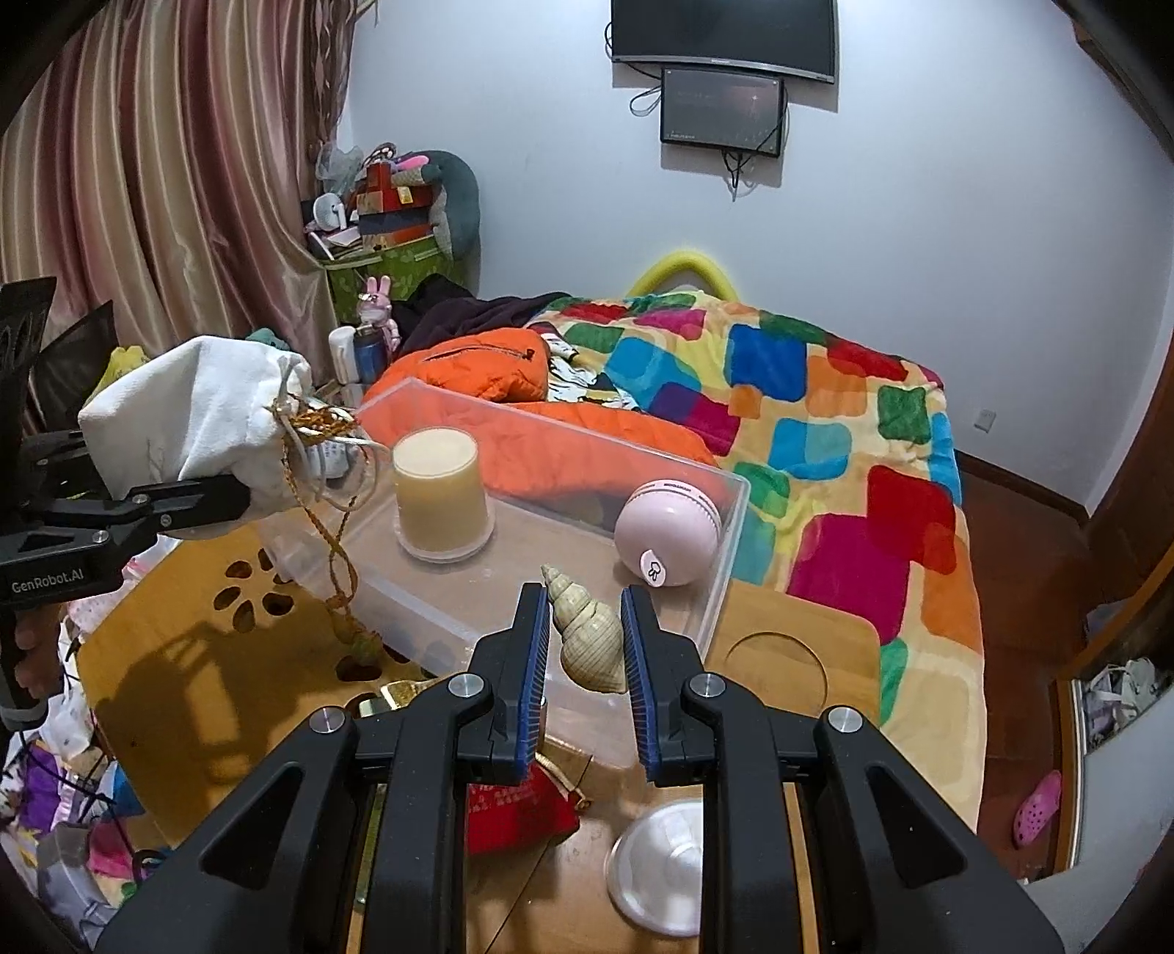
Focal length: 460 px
Query: Which is nearer to bumping into the top border of the picture: the pink round gadget at (x=668, y=533) or the red pouch at (x=514, y=808)?
Result: The pink round gadget.
Query: Which of the red pouch at (x=514, y=808) or the cream candle jar at (x=441, y=500) has the larger y coordinate if y increases upward in the image?
Result: The cream candle jar.
Query: For a time-of-flight sensor at the lens, would the cream candle jar at (x=441, y=500) or the round white lid at (x=661, y=859) return its echo later? Answer the cream candle jar at (x=441, y=500) or the round white lid at (x=661, y=859).
Result: The cream candle jar.
Query: In the camera's view, which way would the cream candle jar at (x=441, y=500) need to slide to line up with the pink round gadget at (x=668, y=533): left or right?
Result: Right.
